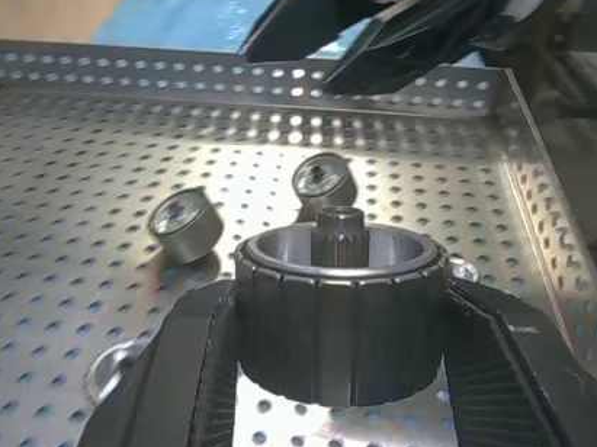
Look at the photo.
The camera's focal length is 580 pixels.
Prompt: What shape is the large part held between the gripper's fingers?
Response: A short, wide cylinder

Prompt: In this photo, does the metal roller at (340,311) lie less than 0.04 m from the point the shot was taken from? Yes or no?
Response: No.

Prompt: Which object has the greater depth, point (465,35) or point (404,183)?
Response: Point (404,183).

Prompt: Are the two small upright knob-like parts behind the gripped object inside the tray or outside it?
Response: Inside

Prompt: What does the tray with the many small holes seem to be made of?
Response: Shiny metal

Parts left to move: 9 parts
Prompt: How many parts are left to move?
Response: 9 parts

Prompt: I need the actual distance from point (404,183) to point (465,35), not the on-screen one. No need to be exact.
Response: 0.14 m.

